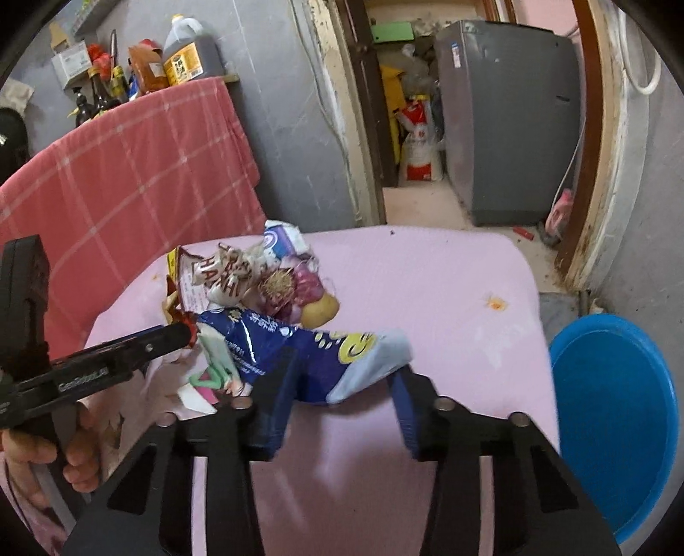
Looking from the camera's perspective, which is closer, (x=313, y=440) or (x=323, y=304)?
(x=313, y=440)

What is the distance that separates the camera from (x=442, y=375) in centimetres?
12.1

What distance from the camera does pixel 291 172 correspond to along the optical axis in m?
0.620

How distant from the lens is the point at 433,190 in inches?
50.70

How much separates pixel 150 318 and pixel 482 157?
103.2cm

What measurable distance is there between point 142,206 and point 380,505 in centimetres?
44.0

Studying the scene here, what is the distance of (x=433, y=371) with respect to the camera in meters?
0.124

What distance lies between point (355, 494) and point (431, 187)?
1456 millimetres

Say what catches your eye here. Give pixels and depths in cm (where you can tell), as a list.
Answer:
- red checked blanket (128, 170): 26.0 cm
- blue plastic basin (616, 424)
- grey metal cabinet (504, 124): 65.5 cm
- pink floral cloth (427, 291): 16.6 cm

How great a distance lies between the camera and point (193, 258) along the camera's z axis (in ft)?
0.647

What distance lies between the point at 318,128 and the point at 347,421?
0.594 m

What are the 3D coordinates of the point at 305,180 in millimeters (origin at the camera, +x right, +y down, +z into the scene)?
(-88, -269, 632)

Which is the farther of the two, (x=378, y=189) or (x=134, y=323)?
(x=378, y=189)

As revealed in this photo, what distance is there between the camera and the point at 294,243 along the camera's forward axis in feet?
0.645

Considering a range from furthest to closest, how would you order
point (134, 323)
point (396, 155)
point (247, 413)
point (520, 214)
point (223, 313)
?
point (396, 155) > point (520, 214) > point (134, 323) > point (223, 313) > point (247, 413)

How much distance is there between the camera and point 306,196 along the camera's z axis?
0.665 metres

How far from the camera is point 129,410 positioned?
13.4 cm

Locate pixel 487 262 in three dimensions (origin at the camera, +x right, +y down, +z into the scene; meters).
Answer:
(0.111, -0.017, 0.174)
